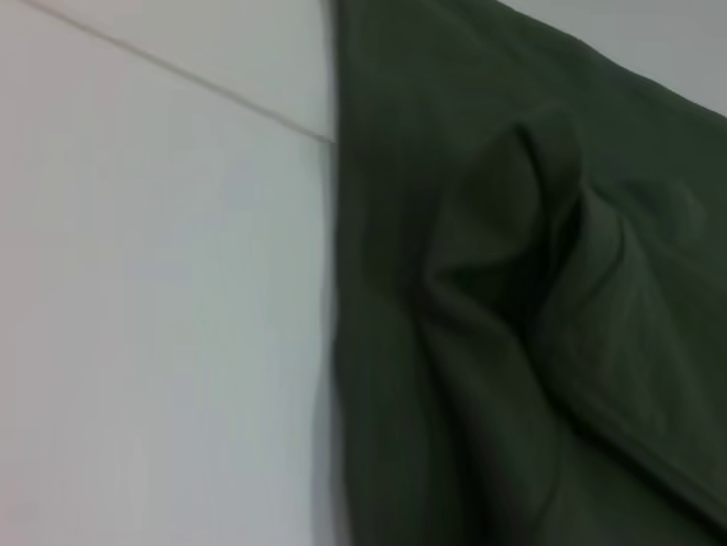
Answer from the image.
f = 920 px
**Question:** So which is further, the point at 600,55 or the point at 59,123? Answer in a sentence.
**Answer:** Between the point at 600,55 and the point at 59,123, the greater distance from the camera belongs to the point at 600,55.

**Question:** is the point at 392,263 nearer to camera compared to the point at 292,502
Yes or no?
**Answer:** No

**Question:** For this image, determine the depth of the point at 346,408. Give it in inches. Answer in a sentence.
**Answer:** Looking through the camera, the point at 346,408 is about 9.3 inches away.

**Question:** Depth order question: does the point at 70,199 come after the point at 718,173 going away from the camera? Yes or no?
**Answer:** No

